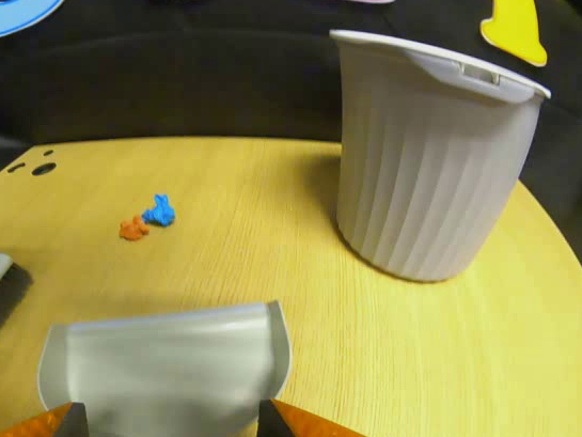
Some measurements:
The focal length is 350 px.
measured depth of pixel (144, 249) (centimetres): 36
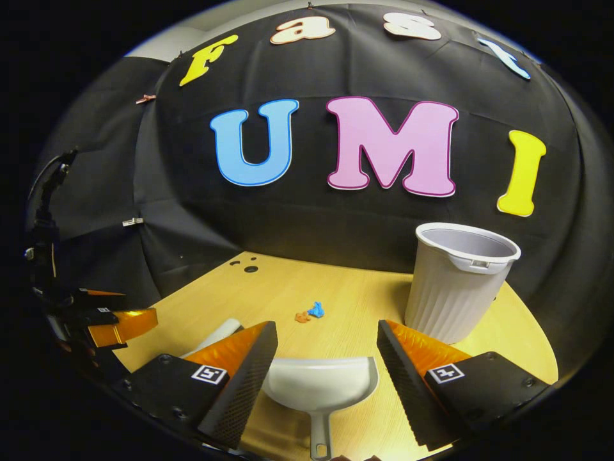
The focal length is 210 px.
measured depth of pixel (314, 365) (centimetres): 30
